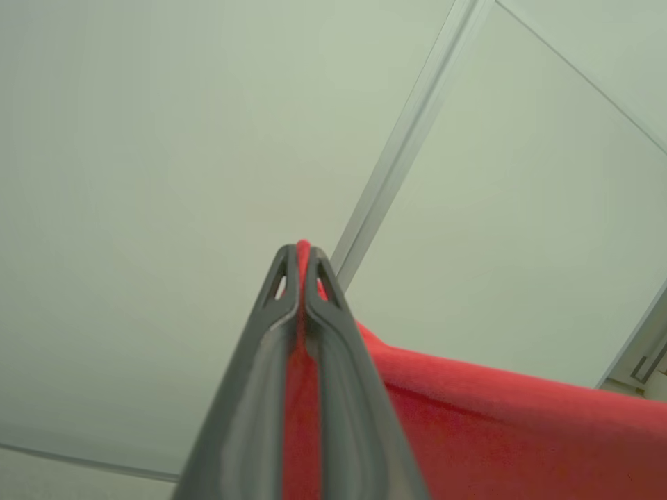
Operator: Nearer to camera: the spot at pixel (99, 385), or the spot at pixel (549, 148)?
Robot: The spot at pixel (99, 385), it seems.
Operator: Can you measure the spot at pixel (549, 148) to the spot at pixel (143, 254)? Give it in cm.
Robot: 74.2 cm or so.
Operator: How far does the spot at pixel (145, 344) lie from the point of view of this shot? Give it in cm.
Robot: Somewhere near 55.9 cm.
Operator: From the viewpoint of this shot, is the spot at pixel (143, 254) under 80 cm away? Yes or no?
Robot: Yes
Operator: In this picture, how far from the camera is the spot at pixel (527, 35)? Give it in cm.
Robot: I'd say 56.5 cm.
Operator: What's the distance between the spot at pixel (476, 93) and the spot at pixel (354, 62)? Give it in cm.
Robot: Roughly 21.4 cm in a straight line.
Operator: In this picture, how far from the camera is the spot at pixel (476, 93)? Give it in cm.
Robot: The depth is 57.2 cm.
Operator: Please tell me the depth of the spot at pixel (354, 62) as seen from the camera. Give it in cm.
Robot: About 49.9 cm.
